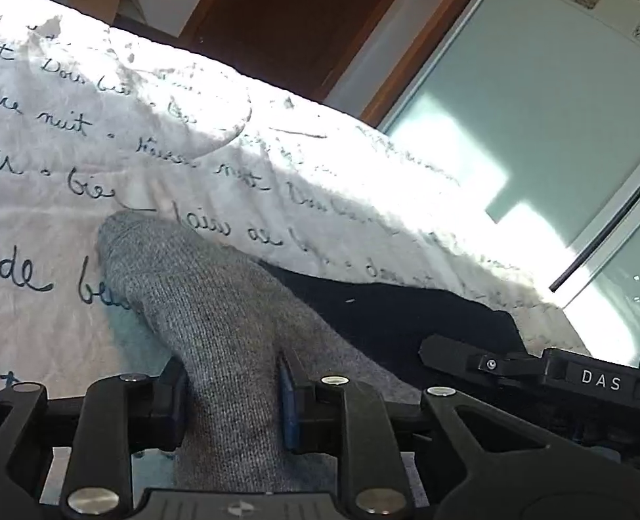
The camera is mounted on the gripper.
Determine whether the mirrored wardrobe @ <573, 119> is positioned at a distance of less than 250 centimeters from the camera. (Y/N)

Y

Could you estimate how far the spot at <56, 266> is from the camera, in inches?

7.1 inches

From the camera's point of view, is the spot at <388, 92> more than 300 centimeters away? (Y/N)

N

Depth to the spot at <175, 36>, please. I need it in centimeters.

214.1 centimeters

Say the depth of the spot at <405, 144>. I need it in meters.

1.447 meters

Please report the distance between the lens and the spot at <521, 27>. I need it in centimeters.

117.1 centimeters

